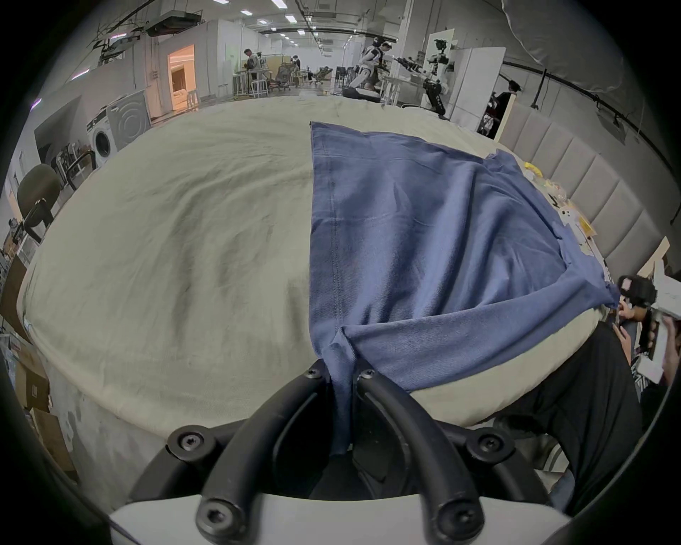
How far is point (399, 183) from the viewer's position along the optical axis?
21.5 centimetres

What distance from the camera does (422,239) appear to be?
17.4cm

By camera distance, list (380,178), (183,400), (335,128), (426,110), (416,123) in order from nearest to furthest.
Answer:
(183,400)
(380,178)
(335,128)
(416,123)
(426,110)

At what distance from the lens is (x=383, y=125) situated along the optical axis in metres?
0.407

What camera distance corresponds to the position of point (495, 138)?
883mm

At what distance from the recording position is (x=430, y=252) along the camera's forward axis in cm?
16.7

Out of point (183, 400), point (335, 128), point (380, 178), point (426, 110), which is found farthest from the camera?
point (426, 110)

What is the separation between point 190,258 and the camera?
136mm

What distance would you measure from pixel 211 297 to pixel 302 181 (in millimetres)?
149

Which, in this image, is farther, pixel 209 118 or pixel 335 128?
pixel 209 118

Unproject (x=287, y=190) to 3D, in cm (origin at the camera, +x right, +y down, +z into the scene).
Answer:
(-5.4, -8.5, 19.1)

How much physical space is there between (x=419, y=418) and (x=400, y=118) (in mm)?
746

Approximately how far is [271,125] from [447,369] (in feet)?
1.571

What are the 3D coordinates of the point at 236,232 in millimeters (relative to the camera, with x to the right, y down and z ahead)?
(-89, -35, 155)

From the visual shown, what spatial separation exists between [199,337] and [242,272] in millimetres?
56

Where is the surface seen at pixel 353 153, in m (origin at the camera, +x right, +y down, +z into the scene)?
(0.017, -0.168, 0.251)

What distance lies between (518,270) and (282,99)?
0.914 metres

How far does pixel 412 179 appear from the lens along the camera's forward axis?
22.7cm

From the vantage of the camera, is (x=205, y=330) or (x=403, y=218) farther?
(x=403, y=218)

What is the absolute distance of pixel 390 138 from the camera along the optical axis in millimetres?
305

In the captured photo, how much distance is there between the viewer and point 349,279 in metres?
0.142

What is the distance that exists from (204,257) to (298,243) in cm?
7.9

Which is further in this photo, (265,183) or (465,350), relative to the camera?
(265,183)
